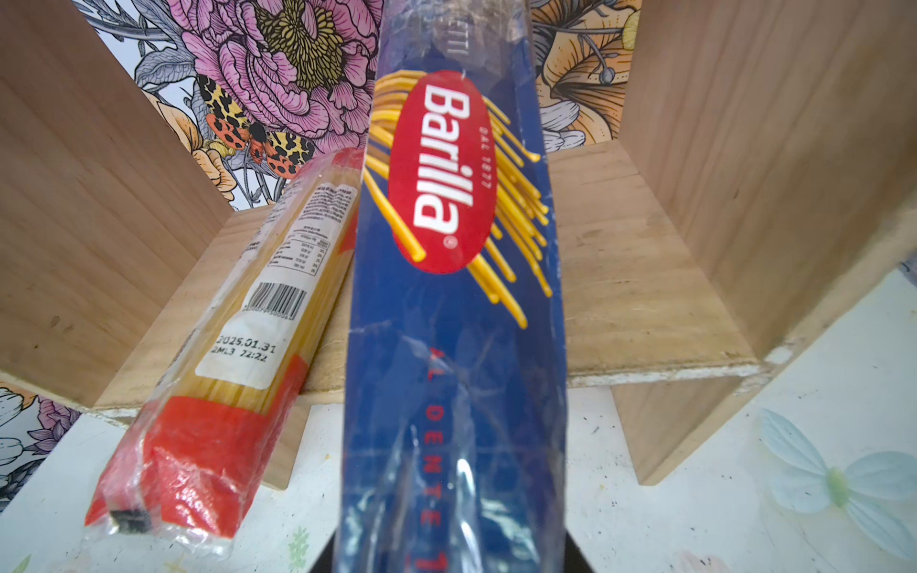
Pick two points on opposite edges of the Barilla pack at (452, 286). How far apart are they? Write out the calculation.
True size ≈ 5.1 cm
Edges: (355, 285), (560, 288)
Size in pixels = √((560 − 355)² + (288 − 285)²) = 205 px
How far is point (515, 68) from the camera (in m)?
0.111
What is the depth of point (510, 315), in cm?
7.2
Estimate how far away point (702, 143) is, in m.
0.161
